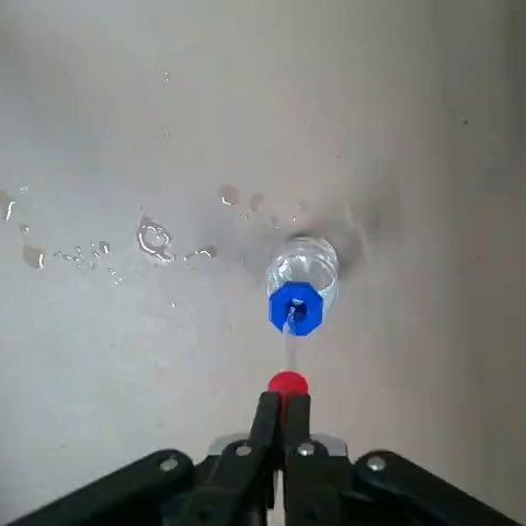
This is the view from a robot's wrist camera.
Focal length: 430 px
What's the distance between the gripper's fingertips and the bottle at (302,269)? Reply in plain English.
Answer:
Distance from the claw tips to the bottle at (302,269) is estimated at 15.3 centimeters.
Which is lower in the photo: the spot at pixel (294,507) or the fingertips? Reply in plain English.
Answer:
The spot at pixel (294,507) is lower in the photo.
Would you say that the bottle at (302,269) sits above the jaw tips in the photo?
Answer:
Yes.
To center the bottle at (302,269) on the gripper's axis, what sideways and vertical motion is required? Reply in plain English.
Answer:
In the tool frame, pointing the fingers straight at the bottle at (302,269) calls for a shift of 0.3 centimeters right and 3.5 centimeters up.
